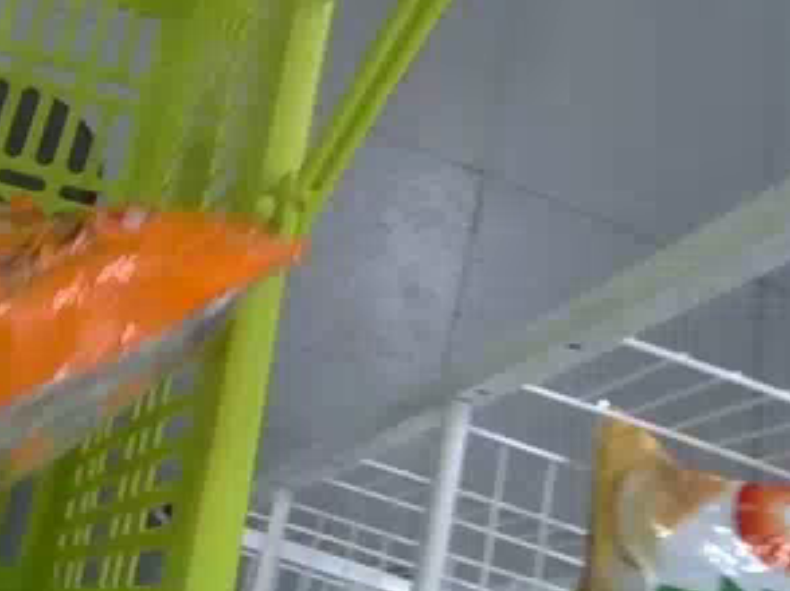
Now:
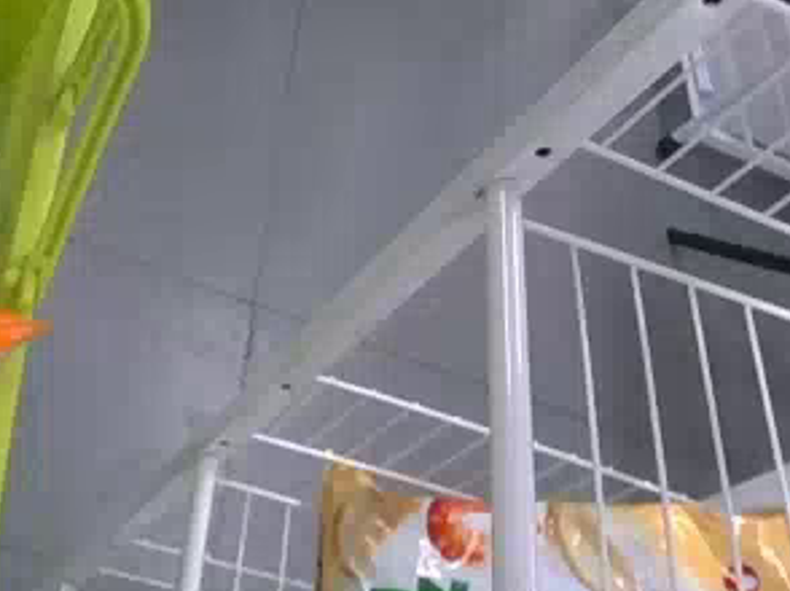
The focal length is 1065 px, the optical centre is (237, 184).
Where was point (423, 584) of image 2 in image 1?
[727, 588]
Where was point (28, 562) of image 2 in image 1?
hidden
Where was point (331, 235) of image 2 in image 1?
[572, 98]
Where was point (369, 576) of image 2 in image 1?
[655, 567]
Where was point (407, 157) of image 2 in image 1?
[662, 11]
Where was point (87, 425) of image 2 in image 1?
[300, 294]
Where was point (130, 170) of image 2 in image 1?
[352, 22]
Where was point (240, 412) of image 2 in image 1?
[507, 362]
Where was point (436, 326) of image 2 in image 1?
[685, 204]
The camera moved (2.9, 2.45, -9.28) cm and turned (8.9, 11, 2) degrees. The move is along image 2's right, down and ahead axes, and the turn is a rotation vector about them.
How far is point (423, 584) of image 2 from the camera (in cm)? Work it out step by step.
In image 1: (727, 588)
Lens distortion: small
Without the rotation = (727, 588) rotated by (-8.9, -11, -2) degrees = (538, 740)
Parallax in y = 740 - 584 = 156 px
Pixels from centre = 740 - 184 = 556 px
Depth = (focal length * move down - pixels from centre * move ahead) / parallax = (1065 * 2.45 - 556 * (-9.28)) / 156 = (2609.25 - (-5159.68)) / 156 = 7768.93 / 156 = 49.8 cm
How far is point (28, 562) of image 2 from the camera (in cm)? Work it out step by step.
In image 1: hidden, so can't triangulate
Depth by eye ≈ 114.4 cm
